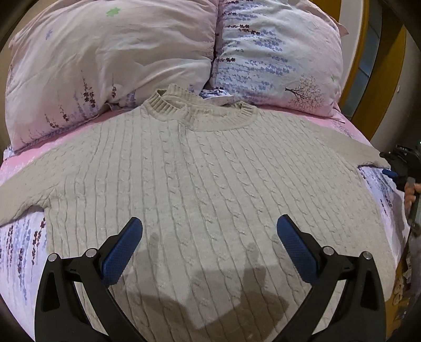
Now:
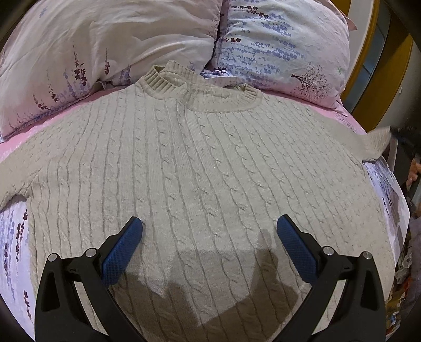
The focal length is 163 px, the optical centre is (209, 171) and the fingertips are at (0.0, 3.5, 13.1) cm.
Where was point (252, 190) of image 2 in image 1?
[245, 199]
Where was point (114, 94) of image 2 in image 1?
[121, 115]
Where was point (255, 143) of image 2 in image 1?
[249, 158]
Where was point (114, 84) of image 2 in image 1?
[120, 105]
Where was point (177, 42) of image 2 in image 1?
[177, 66]
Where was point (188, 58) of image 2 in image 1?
[187, 80]
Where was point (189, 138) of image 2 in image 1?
[189, 156]
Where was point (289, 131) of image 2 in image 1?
[282, 144]
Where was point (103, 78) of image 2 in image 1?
[110, 100]
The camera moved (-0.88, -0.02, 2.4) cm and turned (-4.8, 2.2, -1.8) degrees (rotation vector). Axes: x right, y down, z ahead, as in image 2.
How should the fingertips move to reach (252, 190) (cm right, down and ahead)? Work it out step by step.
Match in image 1: (245, 199)
Lens distortion: small
Without the rotation = (245, 199) rotated by (4.8, -2.2, 1.8) degrees = (237, 186)
Disparity in x = 237 - 252 = -15 px
Pixels from centre = 237 - 209 = 28 px
Depth = (focal length × move right - pixels from centre × move ahead) / disparity = (163 × (-0.88) - 28 × 2.4) / (-15) = (-143.44 - 67.2) / (-15) = -210.64 / (-15) = 14.0 cm
Right of the camera = (x - centre x) × depth / focal length = (252 - 209) × 14.0 / 163 = 3.7 cm
Down from the camera = (y - centre y) × depth / focal length = (190 - 171) × 14.0 / 163 = 1.6 cm
From the fingertips = (right, down, depth) - fingertips = (3.7, 1.6, 14.0) - (0.0, 3.5, 13.1) = (3.7, -1.9, 0.9) cm
Would the fingertips close on that exact spot? maybe
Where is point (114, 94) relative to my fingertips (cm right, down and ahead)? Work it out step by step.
Match in image 1: (121, 115)
Lens distortion: too large to triangulate
Depth ≈ 19.8 cm
Right of the camera ≈ -14.7 cm
Down from the camera ≈ -11.9 cm
From the fingertips = (right, down, depth) - fingertips = (-14.7, -11.9, 19.8) - (0.0, 3.5, 13.1) = (-14.7, -15.4, 6.7) cm
Would the fingertips close on that exact spot? no
